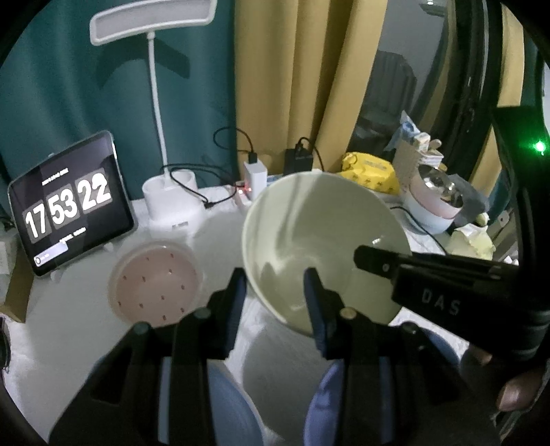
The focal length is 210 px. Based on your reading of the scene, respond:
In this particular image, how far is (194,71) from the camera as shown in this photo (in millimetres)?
270

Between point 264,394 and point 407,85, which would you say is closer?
point 264,394

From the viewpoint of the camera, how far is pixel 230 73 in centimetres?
29.3

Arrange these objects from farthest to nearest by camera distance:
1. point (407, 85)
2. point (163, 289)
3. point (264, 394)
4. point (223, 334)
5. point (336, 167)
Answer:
1. point (407, 85)
2. point (336, 167)
3. point (163, 289)
4. point (264, 394)
5. point (223, 334)

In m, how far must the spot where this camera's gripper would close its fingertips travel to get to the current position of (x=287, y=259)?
0.050

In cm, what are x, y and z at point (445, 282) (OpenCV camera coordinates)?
(6.2, 2.2, 5.5)

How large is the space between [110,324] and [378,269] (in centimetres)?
30.8

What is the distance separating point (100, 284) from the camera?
0.742 feet

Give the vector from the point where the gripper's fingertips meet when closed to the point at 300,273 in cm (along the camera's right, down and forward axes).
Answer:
(2.3, 0.9, 4.2)

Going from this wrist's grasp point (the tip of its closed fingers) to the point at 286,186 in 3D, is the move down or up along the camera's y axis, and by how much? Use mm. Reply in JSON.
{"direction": "up", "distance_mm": 61}

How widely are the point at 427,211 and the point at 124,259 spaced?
0.464 metres

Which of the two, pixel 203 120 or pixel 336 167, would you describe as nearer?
pixel 203 120

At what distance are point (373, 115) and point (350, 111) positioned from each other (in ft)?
1.573

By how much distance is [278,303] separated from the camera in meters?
0.151

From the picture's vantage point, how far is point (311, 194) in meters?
0.168

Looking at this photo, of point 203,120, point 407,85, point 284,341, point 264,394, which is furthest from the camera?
point 407,85

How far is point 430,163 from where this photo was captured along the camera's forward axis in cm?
37.9

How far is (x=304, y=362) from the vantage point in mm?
194

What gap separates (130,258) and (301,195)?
8.61 inches

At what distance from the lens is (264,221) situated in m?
0.154

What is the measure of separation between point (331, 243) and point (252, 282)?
0.104 meters

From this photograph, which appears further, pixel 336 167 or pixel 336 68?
pixel 336 167

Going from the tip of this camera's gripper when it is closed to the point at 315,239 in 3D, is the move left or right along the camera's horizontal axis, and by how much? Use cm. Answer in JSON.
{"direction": "right", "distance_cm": 3.8}

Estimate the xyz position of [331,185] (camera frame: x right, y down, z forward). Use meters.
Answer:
(0.047, -0.029, 0.164)

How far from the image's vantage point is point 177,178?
310 millimetres

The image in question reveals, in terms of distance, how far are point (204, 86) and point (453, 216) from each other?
0.499 meters

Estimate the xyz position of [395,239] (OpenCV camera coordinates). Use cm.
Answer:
(9.4, 1.4, 14.3)
